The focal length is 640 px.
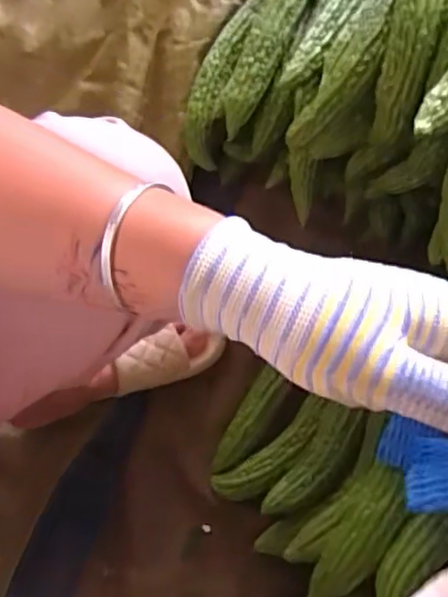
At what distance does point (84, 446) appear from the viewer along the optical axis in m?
0.74

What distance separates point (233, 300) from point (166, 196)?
66mm

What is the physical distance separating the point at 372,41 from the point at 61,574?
0.64m

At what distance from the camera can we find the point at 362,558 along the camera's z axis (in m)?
0.57

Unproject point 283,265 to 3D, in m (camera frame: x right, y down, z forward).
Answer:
(0.026, -0.015, 0.271)

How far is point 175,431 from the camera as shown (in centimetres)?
72.9

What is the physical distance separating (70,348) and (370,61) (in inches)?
13.50

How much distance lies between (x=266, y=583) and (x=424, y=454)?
0.25 m

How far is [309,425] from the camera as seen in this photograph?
0.69 meters

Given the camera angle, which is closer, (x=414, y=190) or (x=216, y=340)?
(x=414, y=190)

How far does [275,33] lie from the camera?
2.222ft

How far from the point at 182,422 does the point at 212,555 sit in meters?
0.14

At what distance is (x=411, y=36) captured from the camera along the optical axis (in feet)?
1.69

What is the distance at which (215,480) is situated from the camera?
72.0cm

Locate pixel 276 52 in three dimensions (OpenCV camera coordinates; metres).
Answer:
(0.059, -0.274, 0.683)

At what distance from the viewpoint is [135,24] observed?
2.581ft

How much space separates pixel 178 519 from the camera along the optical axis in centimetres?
70.0

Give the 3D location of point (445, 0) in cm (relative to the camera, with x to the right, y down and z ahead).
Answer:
(19.7, -26.4, 53.0)

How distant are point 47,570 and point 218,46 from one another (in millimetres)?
615
